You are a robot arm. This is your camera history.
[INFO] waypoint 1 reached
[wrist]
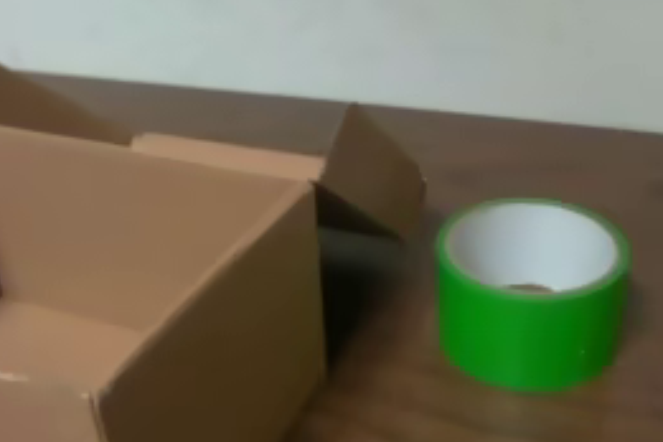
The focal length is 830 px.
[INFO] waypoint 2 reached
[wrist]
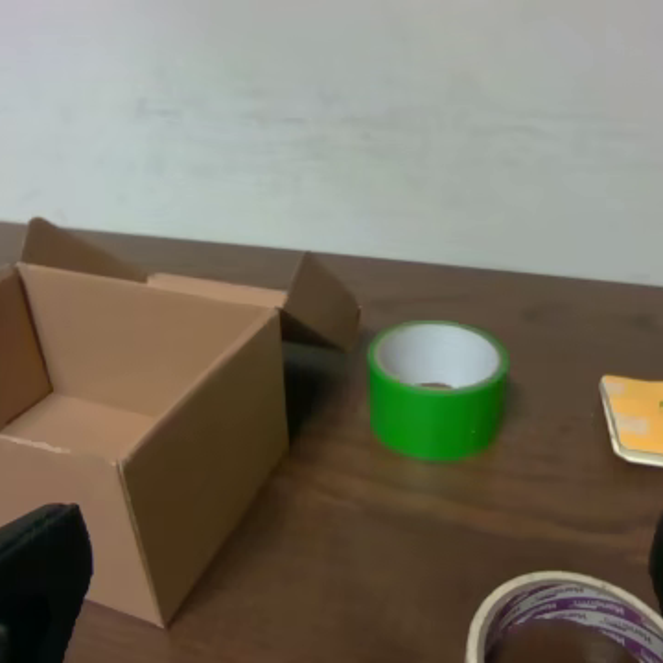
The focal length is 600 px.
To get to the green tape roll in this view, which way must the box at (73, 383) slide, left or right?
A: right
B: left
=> A
